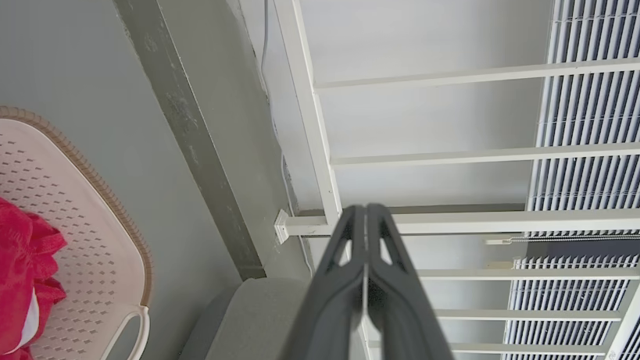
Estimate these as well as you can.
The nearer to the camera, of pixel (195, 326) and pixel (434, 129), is pixel (195, 326).
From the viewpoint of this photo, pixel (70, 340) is 439 mm away.
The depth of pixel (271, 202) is 1025 mm.
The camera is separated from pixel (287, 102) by 1082 mm.
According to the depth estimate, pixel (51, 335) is 447 mm from the camera.
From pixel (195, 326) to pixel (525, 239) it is 854 mm.
